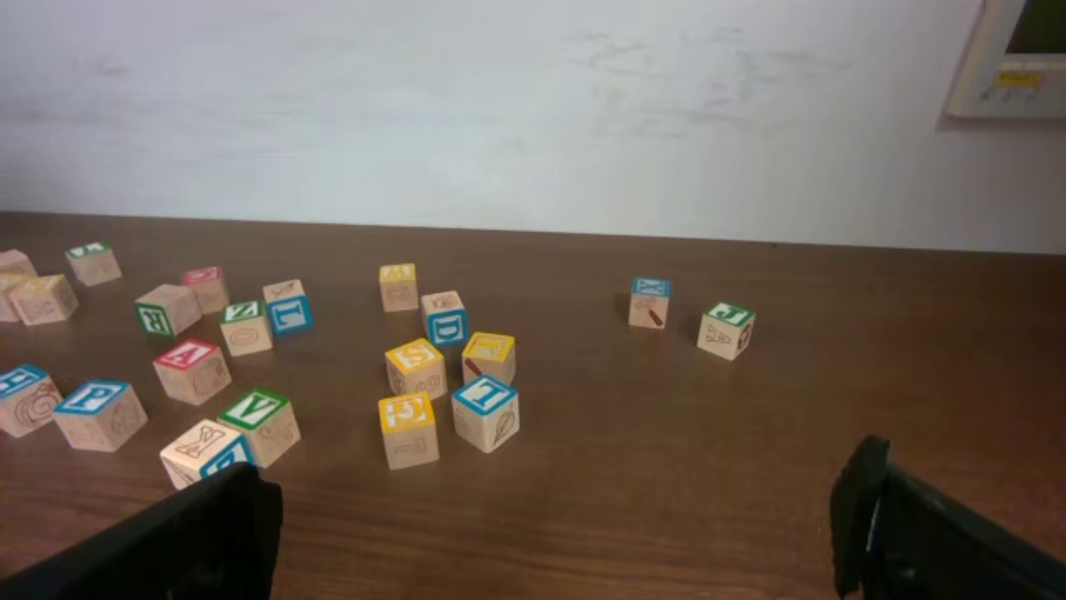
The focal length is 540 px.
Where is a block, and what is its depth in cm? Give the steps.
Position in the image: (102, 417)
Endpoints: (80, 389), (122, 442)
Apparent size = sqrt((122 - 80)^2 + (442 - 389)^2) = 68 px
True size ≈ 4.2 cm
Depth = focal length * true size / apparent size = 540 * 4.2 / 68 = 33.4 cm
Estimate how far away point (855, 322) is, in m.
0.465
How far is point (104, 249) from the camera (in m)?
0.522
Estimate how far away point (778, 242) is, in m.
0.608
